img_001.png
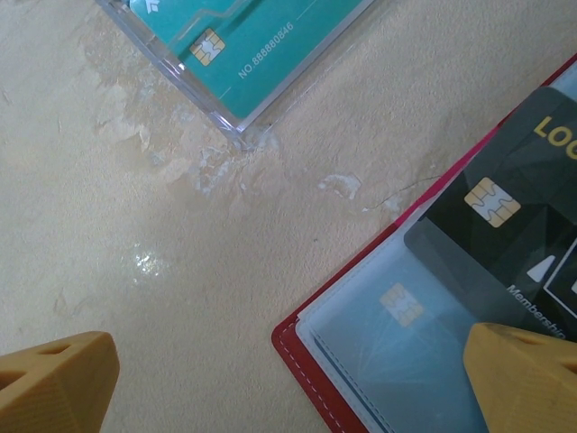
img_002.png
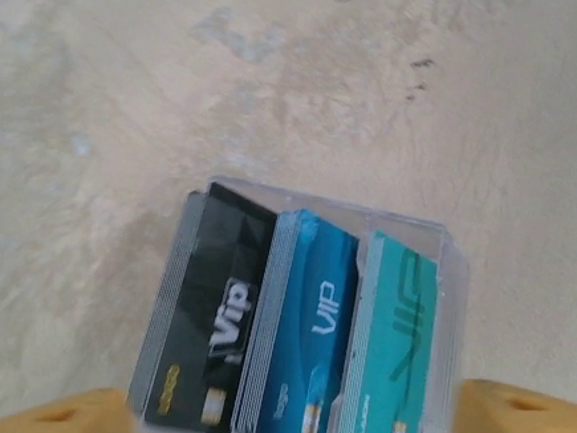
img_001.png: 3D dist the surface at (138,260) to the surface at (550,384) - 147 mm
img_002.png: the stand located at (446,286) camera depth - 235 mm
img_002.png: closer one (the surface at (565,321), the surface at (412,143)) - the surface at (565,321)
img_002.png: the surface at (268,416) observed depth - 184 mm
